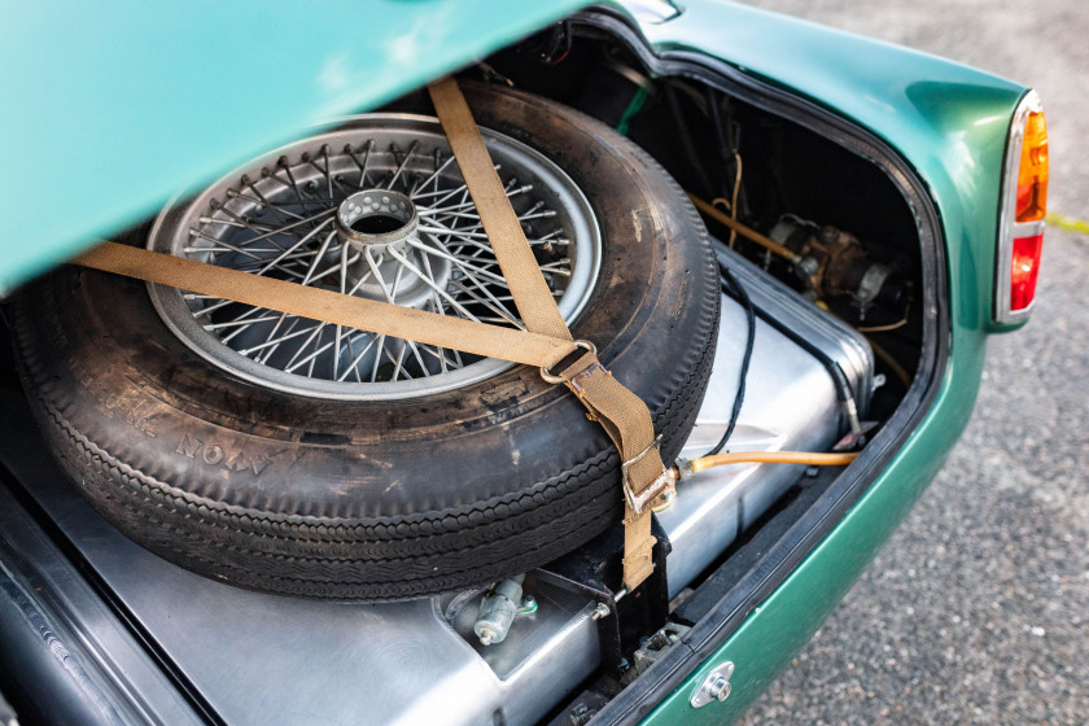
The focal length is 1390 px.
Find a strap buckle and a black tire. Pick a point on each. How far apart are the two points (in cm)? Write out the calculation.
Strap buckle: pixel (648, 490), depth: about 117.9 cm
Black tire: pixel (381, 454), depth: about 113.1 cm
Difference in the image plane: about 22.3 cm
Depth difference = 117.9 - 113.1 = 4.8 cm
Total distance = sqrt(difference in the image plane^2 + depth difference^2) = sqrt(22.3^2 + 4.8^2) = 22.8 cm
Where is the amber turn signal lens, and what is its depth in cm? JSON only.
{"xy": [1033, 170], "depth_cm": 144.5}
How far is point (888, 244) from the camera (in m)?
1.606
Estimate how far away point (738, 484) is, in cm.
137.5
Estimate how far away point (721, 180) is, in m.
1.711
